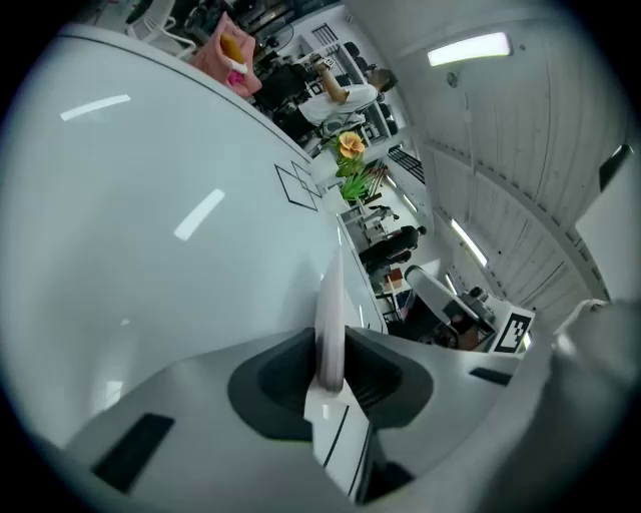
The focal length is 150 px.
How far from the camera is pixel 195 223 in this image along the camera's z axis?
0.076 metres

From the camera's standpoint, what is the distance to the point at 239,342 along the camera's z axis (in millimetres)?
74

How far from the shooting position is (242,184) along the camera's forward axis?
12.4 cm

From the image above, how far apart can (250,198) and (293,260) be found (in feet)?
0.243

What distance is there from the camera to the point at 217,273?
0.080 metres

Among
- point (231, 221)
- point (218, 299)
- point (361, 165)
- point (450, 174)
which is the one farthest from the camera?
point (450, 174)

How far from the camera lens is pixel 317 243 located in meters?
0.223

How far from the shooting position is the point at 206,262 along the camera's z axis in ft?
0.248

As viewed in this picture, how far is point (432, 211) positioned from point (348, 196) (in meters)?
4.422

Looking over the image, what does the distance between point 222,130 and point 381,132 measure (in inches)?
132.91

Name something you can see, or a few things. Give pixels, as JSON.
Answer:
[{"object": "calculator", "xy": [328, 322]}]

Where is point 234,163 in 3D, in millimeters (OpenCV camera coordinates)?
(-86, -89, 122)

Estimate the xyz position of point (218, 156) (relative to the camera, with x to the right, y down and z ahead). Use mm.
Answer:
(-93, -88, 105)

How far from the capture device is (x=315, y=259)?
0.200 m

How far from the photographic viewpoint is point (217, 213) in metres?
0.092

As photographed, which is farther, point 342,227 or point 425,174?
point 425,174

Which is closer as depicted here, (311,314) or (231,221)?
(231,221)

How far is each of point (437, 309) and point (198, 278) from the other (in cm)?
21.6
